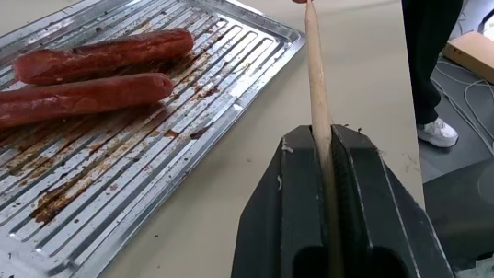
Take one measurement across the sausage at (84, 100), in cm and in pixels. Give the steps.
Actual span: about 1.5 cm
Edges: (82, 82), (87, 113)
Span in pixels = sqrt((87 - 82)^2 + (113 - 82)^2) = 31 px
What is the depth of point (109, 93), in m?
0.18
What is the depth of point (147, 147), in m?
0.17
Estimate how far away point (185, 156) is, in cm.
16.5
